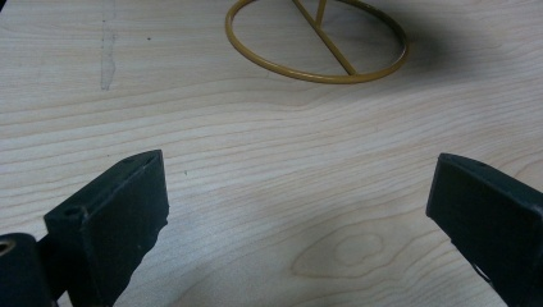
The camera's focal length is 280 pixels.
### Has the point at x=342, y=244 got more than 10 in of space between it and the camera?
no

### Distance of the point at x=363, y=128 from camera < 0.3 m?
yes

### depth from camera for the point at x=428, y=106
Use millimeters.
192 mm

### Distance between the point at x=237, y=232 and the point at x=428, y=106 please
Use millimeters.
157 mm

